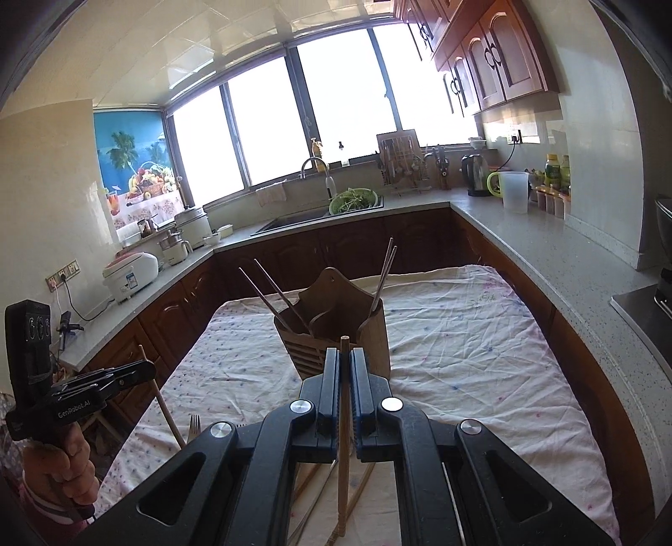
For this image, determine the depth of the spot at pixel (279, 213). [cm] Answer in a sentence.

The spot at pixel (279, 213) lies at roughly 189.5 centimetres from the camera.

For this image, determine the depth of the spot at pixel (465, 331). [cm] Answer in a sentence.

The spot at pixel (465, 331) lies at roughly 43.4 centimetres from the camera.

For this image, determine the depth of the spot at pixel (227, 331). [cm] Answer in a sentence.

The spot at pixel (227, 331) lies at roughly 64.3 centimetres from the camera.

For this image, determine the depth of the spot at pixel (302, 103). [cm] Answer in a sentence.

The spot at pixel (302, 103) lies at roughly 164.0 centimetres from the camera.

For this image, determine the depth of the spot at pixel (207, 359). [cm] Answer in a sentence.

The spot at pixel (207, 359) lies at roughly 54.2 centimetres from the camera.

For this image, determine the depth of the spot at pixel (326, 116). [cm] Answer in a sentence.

The spot at pixel (326, 116) lies at roughly 168.2 centimetres from the camera.

